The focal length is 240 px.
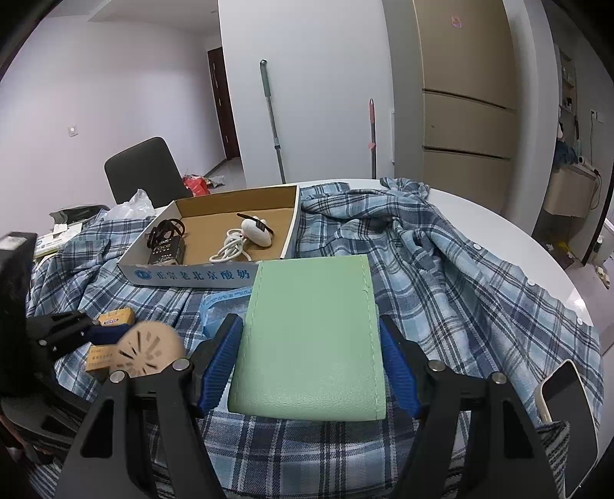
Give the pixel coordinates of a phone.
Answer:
[568, 418]

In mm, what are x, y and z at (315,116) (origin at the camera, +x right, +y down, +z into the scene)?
(57, -800, 1186)

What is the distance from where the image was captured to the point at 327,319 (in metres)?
0.11

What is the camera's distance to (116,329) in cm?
15.1

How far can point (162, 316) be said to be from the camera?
22.1 centimetres

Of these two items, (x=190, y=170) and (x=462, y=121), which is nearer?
(x=462, y=121)

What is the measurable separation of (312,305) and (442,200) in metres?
0.39

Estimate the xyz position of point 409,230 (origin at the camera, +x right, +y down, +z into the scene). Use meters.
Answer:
(0.111, -0.028, 0.235)

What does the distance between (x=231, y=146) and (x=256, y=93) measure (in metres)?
3.00

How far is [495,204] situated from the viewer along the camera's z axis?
897 mm

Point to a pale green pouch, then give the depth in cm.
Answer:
(311, 337), 10.7 cm

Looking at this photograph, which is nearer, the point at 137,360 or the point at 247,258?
the point at 137,360

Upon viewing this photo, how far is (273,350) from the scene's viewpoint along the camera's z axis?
0.343 feet

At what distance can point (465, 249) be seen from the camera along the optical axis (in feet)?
0.64

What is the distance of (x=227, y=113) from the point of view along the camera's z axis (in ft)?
11.02

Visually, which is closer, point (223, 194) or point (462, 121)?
point (223, 194)

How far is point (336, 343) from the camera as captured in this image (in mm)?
103

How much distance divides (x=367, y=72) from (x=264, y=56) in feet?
1.92

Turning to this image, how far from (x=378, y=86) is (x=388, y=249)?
1.26 meters
